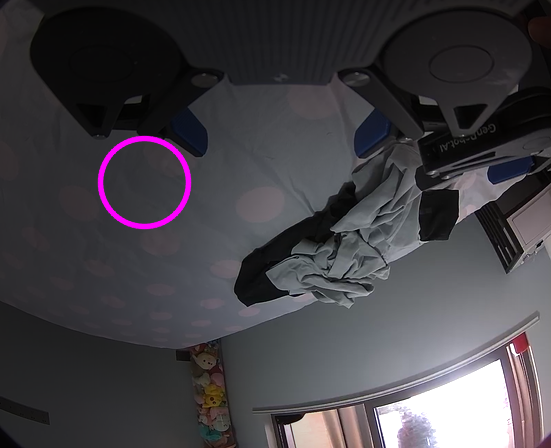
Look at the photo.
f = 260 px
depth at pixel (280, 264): 18 inches
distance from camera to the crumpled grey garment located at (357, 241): 16 inches
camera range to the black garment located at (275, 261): 18 inches
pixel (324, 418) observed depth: 88 inches
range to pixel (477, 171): 15 inches
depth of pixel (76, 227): 12 inches
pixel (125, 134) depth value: 9 inches
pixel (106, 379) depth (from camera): 47 inches
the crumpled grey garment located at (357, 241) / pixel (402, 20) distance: 16 inches
